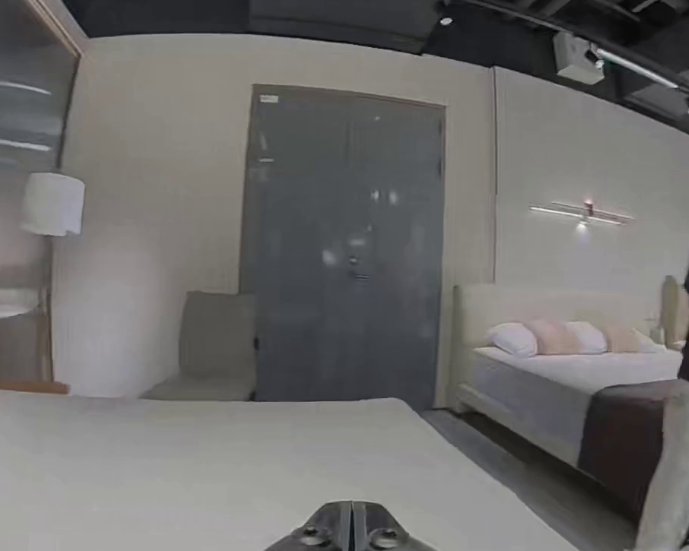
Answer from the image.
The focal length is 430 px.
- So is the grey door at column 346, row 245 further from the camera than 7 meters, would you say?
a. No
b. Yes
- a
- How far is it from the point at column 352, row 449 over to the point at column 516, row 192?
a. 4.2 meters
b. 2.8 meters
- b
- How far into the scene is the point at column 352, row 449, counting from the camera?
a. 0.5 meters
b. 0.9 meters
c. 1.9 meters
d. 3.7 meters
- b
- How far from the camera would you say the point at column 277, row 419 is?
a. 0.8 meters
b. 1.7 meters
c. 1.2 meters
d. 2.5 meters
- c
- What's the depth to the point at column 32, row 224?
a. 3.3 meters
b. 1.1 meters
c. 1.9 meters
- c
